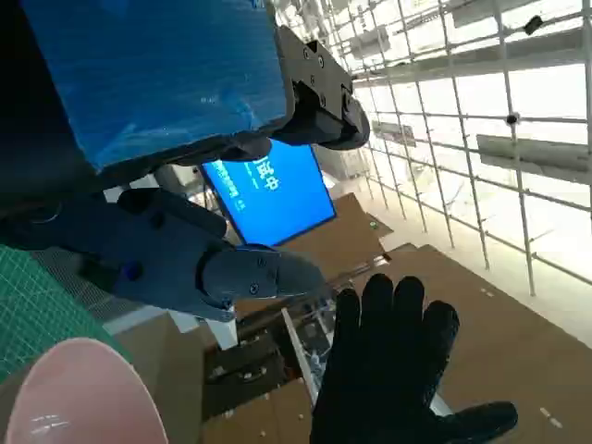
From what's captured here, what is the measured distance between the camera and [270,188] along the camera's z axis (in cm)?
120.2

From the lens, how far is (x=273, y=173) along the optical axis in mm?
1185

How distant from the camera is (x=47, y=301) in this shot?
1.362ft

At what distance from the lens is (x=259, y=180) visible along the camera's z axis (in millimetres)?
1183

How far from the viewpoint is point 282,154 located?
1.171 meters

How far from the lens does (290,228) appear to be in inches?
49.90

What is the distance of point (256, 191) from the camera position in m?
1.194

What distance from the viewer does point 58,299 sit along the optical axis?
438mm

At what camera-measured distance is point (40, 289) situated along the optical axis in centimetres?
41.1
